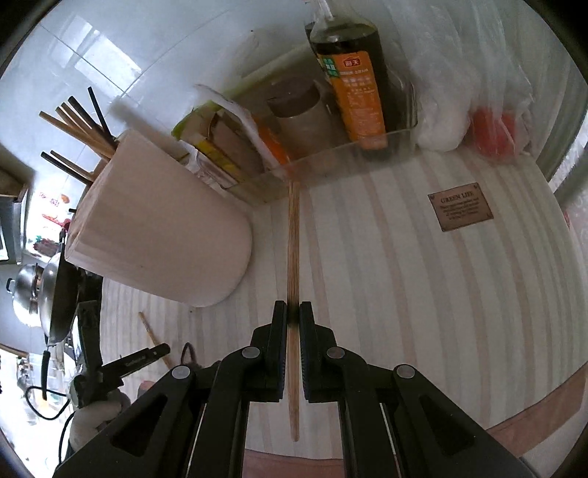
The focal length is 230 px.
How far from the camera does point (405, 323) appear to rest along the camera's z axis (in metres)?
0.191

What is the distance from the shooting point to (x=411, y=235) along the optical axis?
21.5 centimetres

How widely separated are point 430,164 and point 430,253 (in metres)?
0.114

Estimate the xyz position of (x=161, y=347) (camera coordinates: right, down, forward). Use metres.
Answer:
(-0.200, 0.146, 0.275)

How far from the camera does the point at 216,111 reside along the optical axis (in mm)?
234

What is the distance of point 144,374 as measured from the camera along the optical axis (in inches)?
11.94

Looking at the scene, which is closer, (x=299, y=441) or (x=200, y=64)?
(x=299, y=441)

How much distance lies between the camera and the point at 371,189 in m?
0.250

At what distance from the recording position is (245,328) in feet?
0.839

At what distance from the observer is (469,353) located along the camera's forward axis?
0.153 meters

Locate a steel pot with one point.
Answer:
(24,290)

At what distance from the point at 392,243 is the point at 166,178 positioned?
226 mm

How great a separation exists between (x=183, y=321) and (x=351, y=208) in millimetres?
283

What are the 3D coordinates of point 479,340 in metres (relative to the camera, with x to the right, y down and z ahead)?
(0.178, 0.087, 0.152)

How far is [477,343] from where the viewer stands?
0.500 ft

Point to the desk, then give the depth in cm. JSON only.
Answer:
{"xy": [422, 294], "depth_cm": 19.3}

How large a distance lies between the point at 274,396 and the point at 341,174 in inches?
10.03

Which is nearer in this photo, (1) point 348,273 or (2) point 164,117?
(1) point 348,273

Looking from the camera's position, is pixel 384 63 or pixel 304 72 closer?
pixel 384 63
